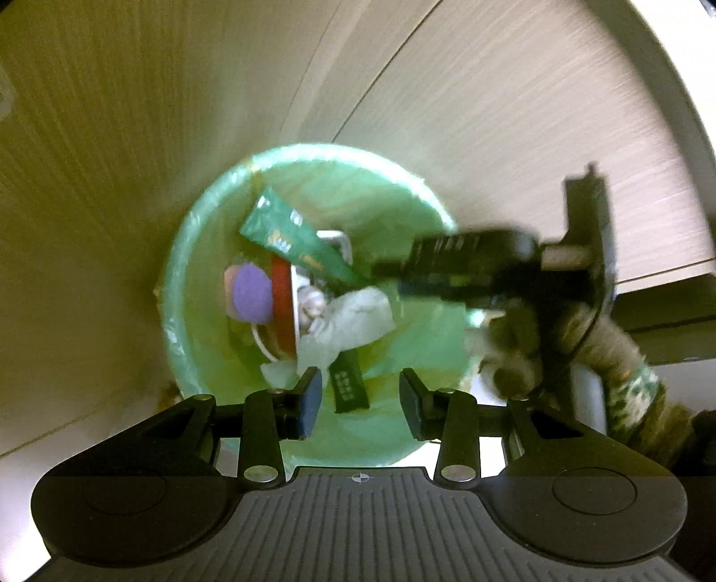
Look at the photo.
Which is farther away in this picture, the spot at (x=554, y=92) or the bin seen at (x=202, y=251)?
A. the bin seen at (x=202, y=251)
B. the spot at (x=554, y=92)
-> A. the bin seen at (x=202, y=251)
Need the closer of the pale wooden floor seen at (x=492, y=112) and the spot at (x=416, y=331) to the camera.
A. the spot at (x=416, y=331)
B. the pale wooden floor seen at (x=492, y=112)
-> B. the pale wooden floor seen at (x=492, y=112)
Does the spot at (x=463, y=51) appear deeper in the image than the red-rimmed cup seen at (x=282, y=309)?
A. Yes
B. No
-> B. No
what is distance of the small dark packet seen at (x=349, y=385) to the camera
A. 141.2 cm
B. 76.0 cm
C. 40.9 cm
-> C. 40.9 cm
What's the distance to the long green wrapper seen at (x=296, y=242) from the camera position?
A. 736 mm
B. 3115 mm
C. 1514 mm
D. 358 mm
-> D. 358 mm
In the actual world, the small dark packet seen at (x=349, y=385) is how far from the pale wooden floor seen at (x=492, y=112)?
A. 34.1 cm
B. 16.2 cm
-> A. 34.1 cm
